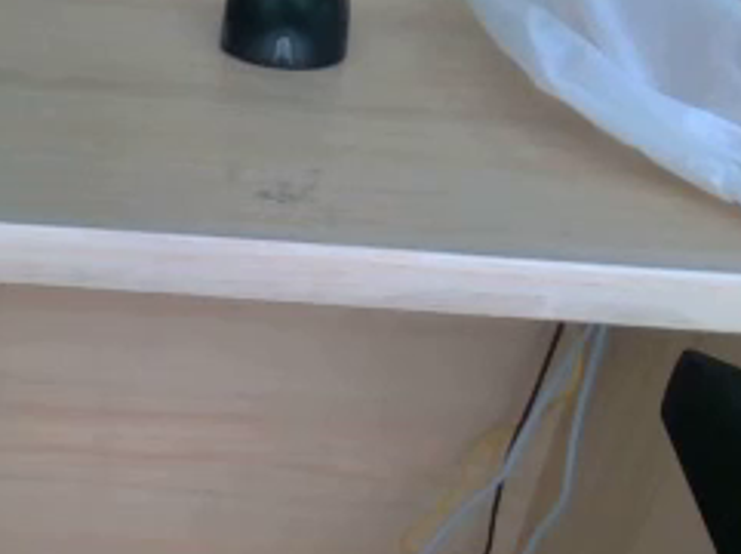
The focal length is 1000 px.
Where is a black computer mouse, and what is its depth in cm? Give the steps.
Position in the image: (287, 13)
Endpoints: (225, 12), (348, 12)
Size in the image = 348 - 225 = 123 px
Actual size: about 4.6 cm
Depth = focal length * actual size / size in the image = 1000 * 4.6 / 123 = 37.4 cm
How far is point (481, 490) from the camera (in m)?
0.873
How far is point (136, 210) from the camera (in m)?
0.262
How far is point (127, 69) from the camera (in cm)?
35.4
